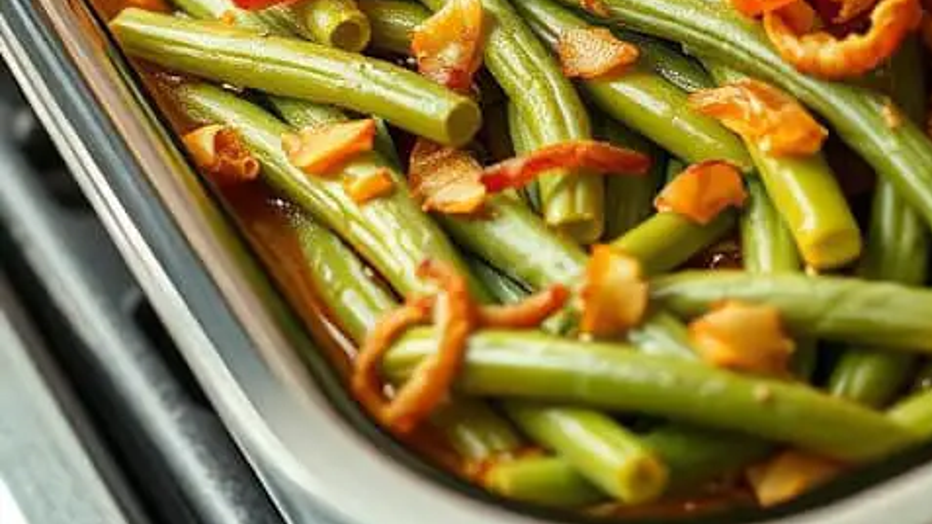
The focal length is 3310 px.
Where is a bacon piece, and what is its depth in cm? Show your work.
Position in the image: (563, 163)
Opposite edges: (481, 174), (643, 155)
Span in pixels = sqrt((643 - 481)**2 + (174 - 155)**2) = 163 px
True span ~ 2.5 cm
Distance = focal length * true span / span in pixels = 3310 * 2.5 / 163 = 50.8 cm
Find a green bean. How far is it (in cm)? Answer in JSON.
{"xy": [764, 63], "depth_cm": 52.5}
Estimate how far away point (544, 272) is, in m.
0.503
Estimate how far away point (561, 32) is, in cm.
54.4
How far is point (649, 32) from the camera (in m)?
0.541
